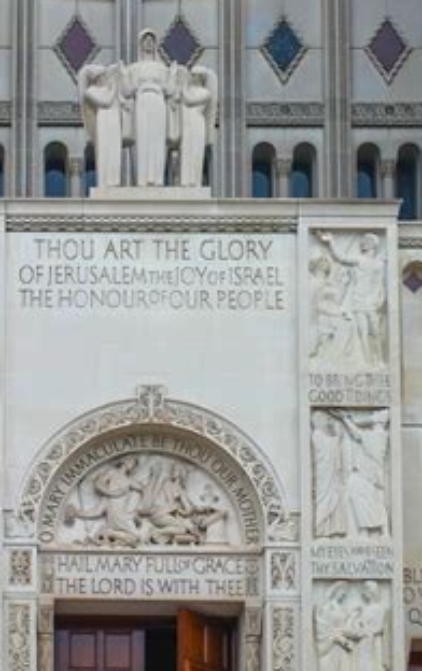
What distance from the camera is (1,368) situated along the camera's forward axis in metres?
29.2

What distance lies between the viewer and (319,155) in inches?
1375

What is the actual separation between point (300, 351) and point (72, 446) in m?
2.13

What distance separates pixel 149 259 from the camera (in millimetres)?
29569

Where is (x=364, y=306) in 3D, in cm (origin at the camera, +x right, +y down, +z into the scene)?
(134, -25, 2944)

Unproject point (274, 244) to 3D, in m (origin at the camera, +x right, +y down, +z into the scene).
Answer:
(0.55, -0.80, 29.58)

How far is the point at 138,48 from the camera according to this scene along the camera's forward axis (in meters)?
33.7

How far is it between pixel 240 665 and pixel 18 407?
2.91 m

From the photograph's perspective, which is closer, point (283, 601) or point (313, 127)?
point (283, 601)

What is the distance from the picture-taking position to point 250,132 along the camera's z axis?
35.0 m

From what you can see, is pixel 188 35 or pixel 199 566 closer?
pixel 199 566

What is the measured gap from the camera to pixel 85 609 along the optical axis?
29.2 metres

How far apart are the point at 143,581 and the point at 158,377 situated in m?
1.76

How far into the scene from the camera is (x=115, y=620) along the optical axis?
97.2 ft

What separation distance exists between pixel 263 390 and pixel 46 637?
282cm

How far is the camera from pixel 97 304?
2940 centimetres

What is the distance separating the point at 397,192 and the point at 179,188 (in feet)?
17.7

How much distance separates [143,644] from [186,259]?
338 cm

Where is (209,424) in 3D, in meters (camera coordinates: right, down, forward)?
(-0.01, 0.77, 29.18)

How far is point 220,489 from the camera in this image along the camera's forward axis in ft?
95.9
